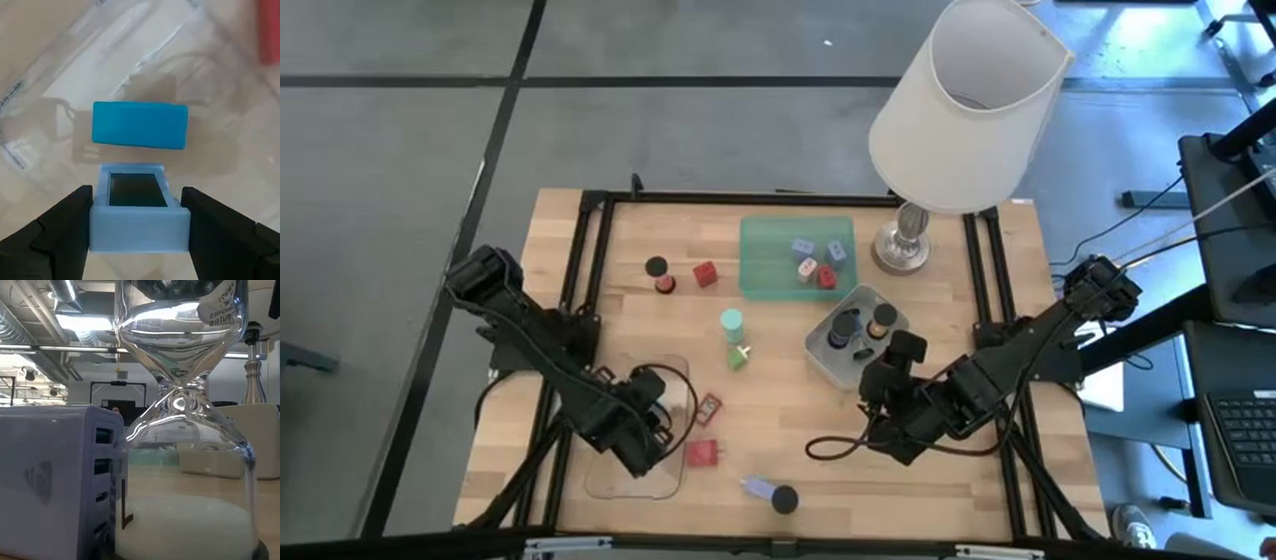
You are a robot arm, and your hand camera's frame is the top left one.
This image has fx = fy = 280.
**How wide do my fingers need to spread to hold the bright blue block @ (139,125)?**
Best guess: 16mm.

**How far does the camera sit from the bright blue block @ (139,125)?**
Its depth is about 102mm.

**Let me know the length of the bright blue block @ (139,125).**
It's about 35mm long.

